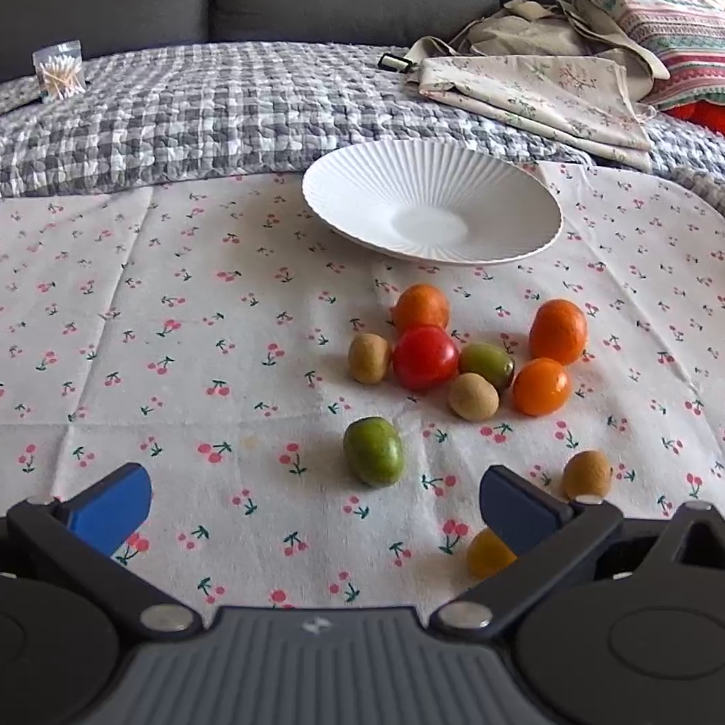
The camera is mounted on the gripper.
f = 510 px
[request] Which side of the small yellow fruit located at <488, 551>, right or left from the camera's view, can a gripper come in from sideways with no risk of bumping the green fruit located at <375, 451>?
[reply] Right.
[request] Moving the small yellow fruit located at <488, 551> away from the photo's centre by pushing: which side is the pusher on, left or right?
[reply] Left.
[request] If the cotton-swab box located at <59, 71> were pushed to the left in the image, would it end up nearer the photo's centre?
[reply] No.
